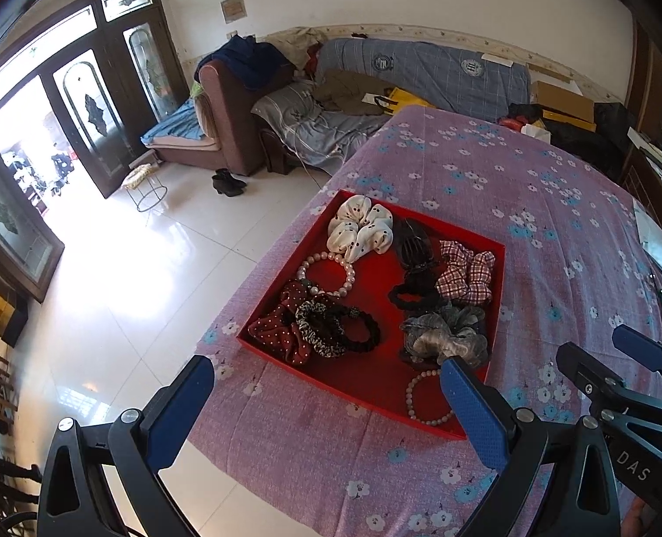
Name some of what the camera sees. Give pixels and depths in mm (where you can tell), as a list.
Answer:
- black hair band (361, 329)
- flat red square tray (282, 272): 289 mm
- dark red dotted scrunchie (278, 324): 246 mm
- puffy grey hair scrunchie (444, 333): 199 mm
- bigger pink pearl bracelet (328, 274)

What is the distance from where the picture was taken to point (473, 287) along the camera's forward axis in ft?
0.863

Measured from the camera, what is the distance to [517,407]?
0.204 meters

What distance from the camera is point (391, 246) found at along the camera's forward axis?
33.5 cm

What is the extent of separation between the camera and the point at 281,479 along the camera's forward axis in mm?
188

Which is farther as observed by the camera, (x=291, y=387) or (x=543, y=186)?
(x=543, y=186)

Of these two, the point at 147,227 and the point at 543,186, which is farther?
the point at 147,227

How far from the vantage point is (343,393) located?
8.21 inches

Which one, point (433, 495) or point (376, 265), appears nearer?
point (433, 495)

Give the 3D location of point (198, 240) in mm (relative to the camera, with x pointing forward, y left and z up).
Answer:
(1544, 832, 182)

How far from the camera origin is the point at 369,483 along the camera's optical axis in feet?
0.596

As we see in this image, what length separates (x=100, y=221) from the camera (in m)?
1.980

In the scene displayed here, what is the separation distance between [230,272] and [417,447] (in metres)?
1.314

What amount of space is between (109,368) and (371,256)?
159.5cm

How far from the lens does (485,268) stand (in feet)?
0.879

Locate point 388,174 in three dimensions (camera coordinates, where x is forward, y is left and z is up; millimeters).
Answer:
(440, -100, 164)

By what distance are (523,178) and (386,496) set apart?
0.579 metres

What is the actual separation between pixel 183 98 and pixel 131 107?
2.493ft
